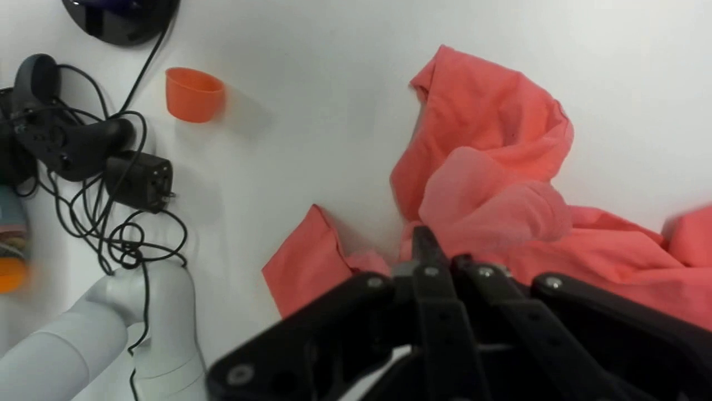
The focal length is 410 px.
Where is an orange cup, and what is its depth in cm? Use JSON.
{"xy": [194, 97], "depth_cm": 41.7}
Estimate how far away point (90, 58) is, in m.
0.495
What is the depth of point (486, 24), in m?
0.371
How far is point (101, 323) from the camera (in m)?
0.425
